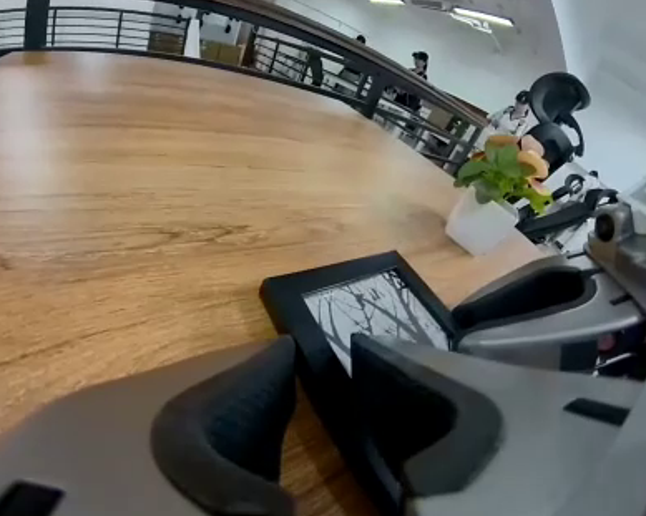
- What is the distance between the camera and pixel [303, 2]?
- 3.677 m
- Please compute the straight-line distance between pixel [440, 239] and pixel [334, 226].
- 0.142 m
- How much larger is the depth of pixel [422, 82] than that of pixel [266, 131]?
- 0.719 m
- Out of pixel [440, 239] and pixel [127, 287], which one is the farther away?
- pixel [440, 239]
